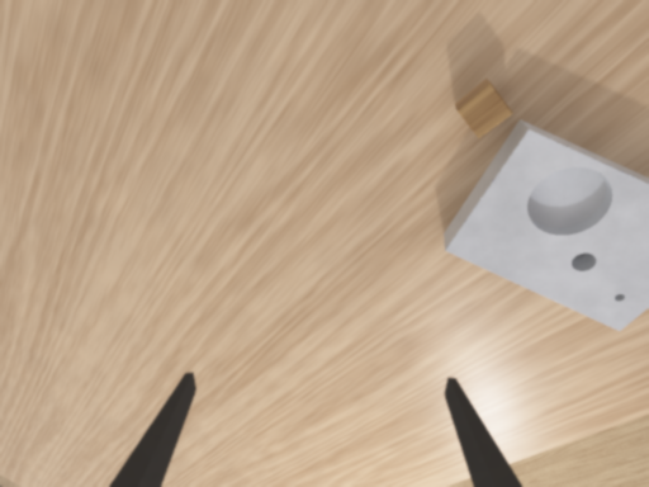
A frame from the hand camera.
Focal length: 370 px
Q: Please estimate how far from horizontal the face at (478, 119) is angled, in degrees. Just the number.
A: 0
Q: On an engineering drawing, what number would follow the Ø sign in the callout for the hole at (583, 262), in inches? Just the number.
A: 0.7
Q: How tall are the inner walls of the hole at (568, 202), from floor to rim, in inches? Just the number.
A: 0.5
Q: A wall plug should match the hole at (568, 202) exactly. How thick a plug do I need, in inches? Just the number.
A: 2.2
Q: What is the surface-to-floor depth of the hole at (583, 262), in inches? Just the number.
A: 0.7
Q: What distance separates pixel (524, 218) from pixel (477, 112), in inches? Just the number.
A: 3.6
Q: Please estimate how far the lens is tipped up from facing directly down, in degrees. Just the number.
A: 33
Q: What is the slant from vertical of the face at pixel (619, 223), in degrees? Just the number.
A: 90
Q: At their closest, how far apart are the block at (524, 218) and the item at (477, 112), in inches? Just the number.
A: 0.6
